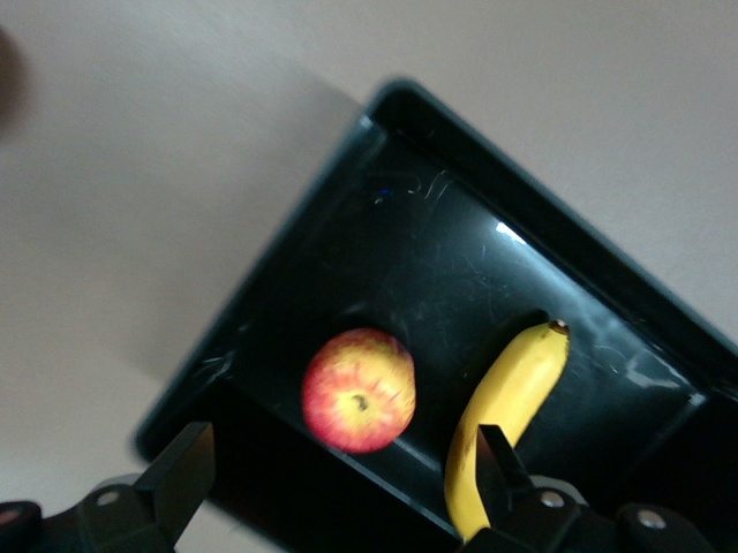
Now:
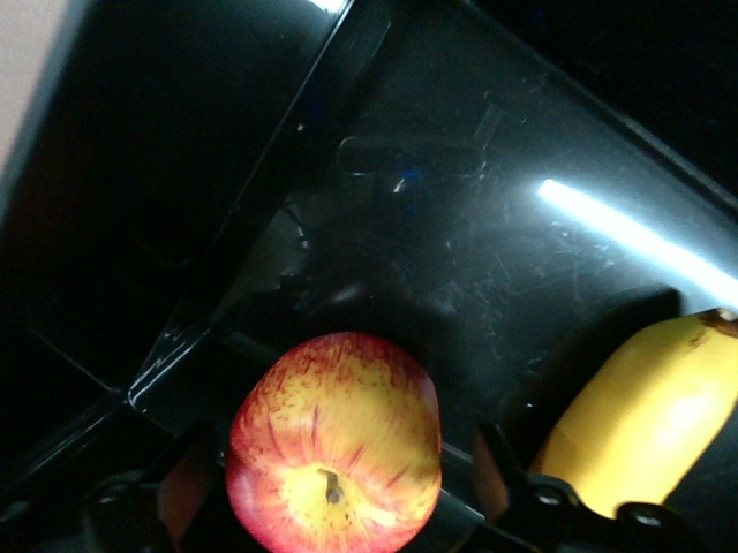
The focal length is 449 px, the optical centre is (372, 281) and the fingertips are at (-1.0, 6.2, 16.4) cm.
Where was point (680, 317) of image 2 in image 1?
[541, 324]
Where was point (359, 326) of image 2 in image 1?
[367, 326]
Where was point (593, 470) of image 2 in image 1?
[493, 403]
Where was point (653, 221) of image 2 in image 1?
[529, 272]
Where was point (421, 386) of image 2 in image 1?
[405, 355]
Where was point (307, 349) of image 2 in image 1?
[346, 336]
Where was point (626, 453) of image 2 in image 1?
[509, 393]
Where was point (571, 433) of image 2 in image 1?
[484, 386]
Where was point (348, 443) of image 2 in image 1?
[372, 378]
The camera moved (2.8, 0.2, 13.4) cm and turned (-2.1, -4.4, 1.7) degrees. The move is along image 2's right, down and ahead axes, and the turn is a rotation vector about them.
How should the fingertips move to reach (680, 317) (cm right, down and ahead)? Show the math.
Same point in image 1: (541, 324)
Lens distortion: small
Without the rotation = (541, 324) rotated by (2.1, 4.4, -1.7) degrees = (582, 303)
Disparity in x = 582 - 680 = -98 px
Pixels from centre = 582 - 372 = 210 px
Depth = (focal length · move right - pixels from centre · move ahead) / disparity = (449 · 2.8 - 210 · 13.4) / (-98) = (1257.2 - 2814) / (-98) = -1556.8 / (-98) = 15.9 cm
Right of the camera ≈ 11.1 cm
Down from the camera ≈ 1.3 cm
From the fingertips = (right, down, depth) - fingertips = (11.1, 1.3, 15.9) - (-1.0, 6.2, 16.4) = (12.1, -4.9, -0.5) cm
Is that point where the fingertips would close? no
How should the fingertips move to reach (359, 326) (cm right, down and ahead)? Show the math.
Same point in image 1: (367, 326)
Lens distortion: small
Without the rotation = (367, 326) rotated by (2.1, 4.4, -1.7) degrees = (403, 309)
Disparity in x = 403 - 359 = 44 px
Pixels from centre = 403 - 372 = 31 px
Depth = (focal length · move right - pixels from centre · move ahead) / disparity = (449 · 2.8 - 31 · 13.4) / 44 = (1257.2 - 415.4) / 44 = 841.8 / 44 = 19.1 cm
Right of the camera = (x - centre x) · depth / focal length = (359 - 372) · 19.1 / 449 = -0.6 cm
Down from the camera = (y - centre y) · depth / focal length = (326 - 281) · 19.1 / 449 = 1.9 cm
From the fingertips = (right, down, depth) - fingertips = (-0.6, 1.9, 19.1) - (-1.0, 6.2, 16.4) = (0.4, -4.3, 2.7) cm
Is that point where the fingertips would close? no
